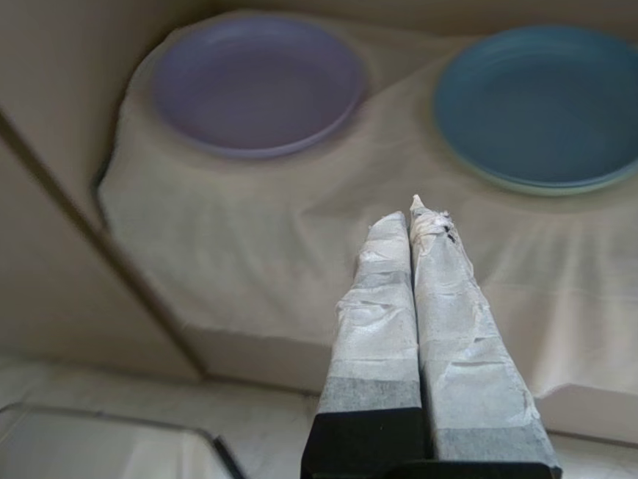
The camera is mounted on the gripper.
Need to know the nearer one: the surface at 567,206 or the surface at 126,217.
the surface at 567,206
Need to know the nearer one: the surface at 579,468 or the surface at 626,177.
the surface at 626,177
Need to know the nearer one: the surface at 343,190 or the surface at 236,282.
the surface at 343,190
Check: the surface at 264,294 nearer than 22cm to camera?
no
